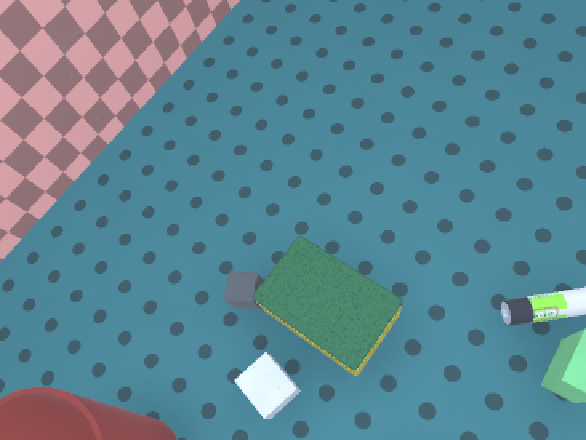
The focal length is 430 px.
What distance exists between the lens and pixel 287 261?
1.010ft

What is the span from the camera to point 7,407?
8.64 inches

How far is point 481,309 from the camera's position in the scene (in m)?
0.305

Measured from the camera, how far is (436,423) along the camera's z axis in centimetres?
27.5

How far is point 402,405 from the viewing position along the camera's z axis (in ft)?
0.930

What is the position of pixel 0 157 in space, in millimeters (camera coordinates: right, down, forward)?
(-298, -58, 461)

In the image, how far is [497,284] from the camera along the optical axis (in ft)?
1.021

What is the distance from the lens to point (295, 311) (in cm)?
29.0

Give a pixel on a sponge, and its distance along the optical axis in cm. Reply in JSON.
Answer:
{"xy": [329, 304], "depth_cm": 28.8}

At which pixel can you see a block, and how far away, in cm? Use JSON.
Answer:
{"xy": [268, 386], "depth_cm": 28.7}

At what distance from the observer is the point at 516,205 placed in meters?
0.337

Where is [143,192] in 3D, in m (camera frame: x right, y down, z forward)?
(-0.136, -0.020, 0.405)

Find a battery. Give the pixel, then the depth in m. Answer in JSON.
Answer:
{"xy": [556, 304], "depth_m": 0.280}
